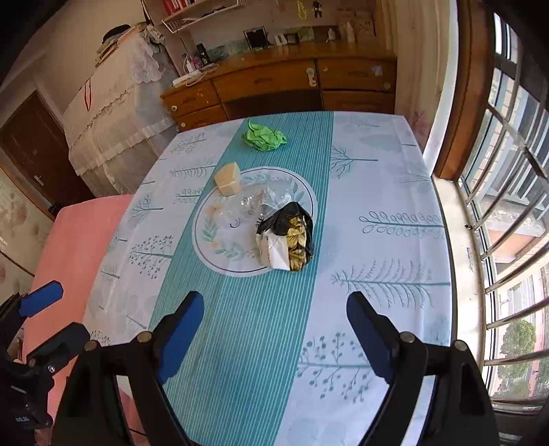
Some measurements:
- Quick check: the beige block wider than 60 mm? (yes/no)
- No.
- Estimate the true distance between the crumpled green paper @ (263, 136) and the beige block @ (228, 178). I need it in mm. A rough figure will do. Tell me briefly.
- Just about 107 mm.
